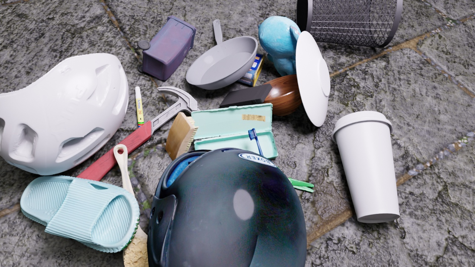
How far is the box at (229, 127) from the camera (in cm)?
76.6
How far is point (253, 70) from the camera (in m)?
0.889
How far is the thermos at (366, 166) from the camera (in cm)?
73.9
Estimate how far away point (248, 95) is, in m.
0.818
